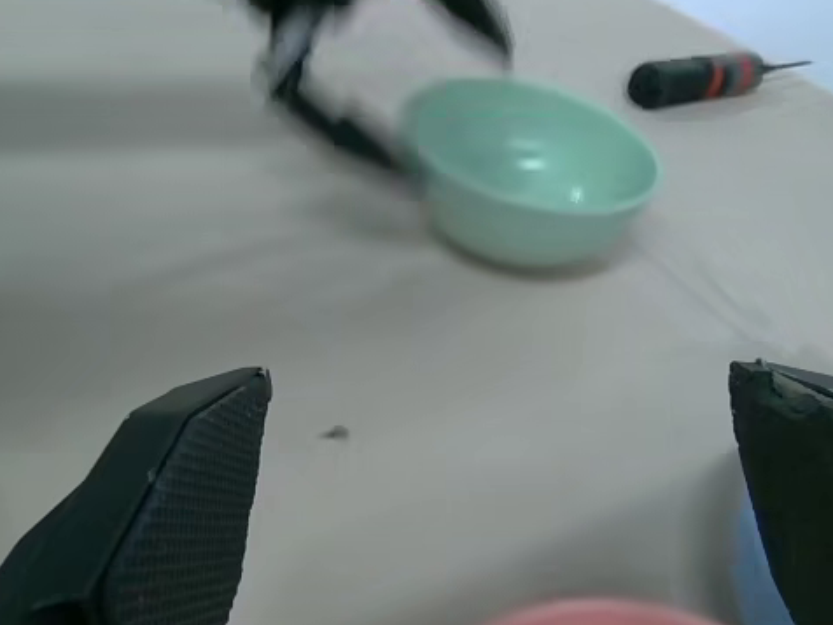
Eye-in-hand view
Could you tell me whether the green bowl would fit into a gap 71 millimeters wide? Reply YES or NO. NO.
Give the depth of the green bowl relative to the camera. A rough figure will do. 398 millimeters.
